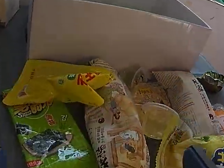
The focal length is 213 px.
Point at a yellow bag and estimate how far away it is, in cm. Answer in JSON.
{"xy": [59, 84], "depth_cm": 22.5}
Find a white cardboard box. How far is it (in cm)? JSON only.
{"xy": [112, 32], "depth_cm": 28.6}
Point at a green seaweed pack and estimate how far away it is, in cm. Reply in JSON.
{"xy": [53, 147], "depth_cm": 21.0}
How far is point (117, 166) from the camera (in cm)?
16.9
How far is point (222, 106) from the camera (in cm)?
35.5
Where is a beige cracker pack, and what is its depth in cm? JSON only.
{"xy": [118, 140], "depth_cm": 19.6}
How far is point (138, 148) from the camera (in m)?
0.196
